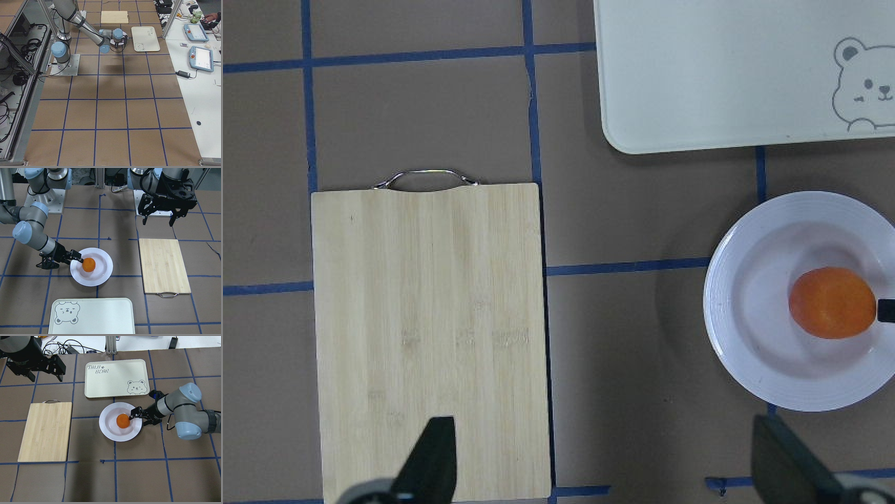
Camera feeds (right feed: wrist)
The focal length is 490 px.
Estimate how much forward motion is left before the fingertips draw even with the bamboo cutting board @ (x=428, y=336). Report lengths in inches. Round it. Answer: 14
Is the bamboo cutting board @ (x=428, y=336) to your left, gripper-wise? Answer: Yes
